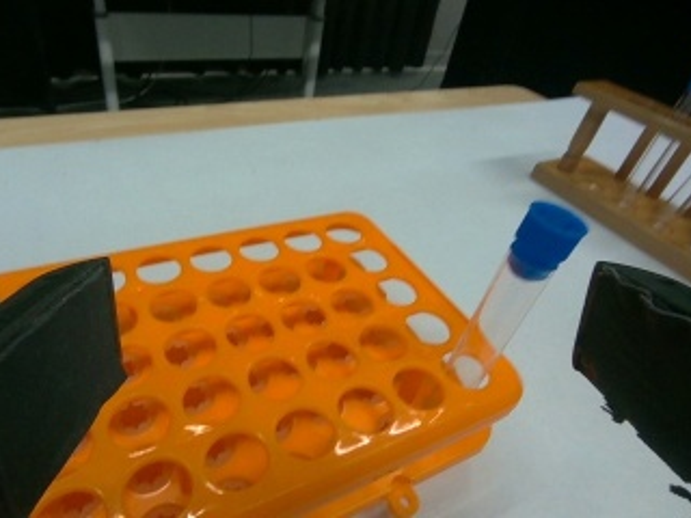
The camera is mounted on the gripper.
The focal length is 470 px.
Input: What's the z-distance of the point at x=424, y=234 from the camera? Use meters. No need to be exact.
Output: The camera is 0.33m from the point at x=424, y=234.
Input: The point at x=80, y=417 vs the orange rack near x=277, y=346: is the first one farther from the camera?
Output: no
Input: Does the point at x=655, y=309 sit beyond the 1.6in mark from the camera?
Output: yes
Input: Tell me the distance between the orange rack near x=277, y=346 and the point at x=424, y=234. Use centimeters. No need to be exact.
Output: 19cm or so.
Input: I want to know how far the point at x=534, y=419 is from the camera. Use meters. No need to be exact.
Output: 0.23m or so.
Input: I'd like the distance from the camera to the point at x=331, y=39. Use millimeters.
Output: 2273mm, roughly.
